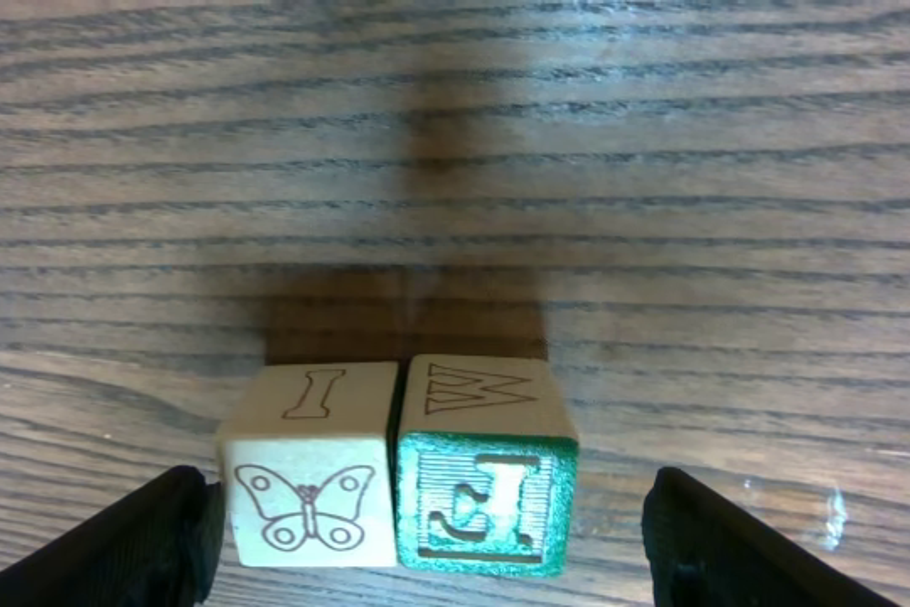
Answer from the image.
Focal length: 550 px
Operator: Determine the vertical component, in the gripper camera image, of the green-faced cube at <487, 447>'s offset from the gripper's pointing line. [inches]
Robot: 0.4 inches up
Operator: Please report the left/right offset of the green-faced cube at <487, 447> from the gripper. [inches]
Robot: 0.5 inches right
Operator: Lateral offset, tool tip to the butterfly cube at <304, 430> (inches)?
Robot: 0.7 inches left
Operator: Compute the up-down displacement of the butterfly cube at <304, 430> from the gripper's pointing axis in the gripper frame. [inches]
Robot: 0.4 inches up
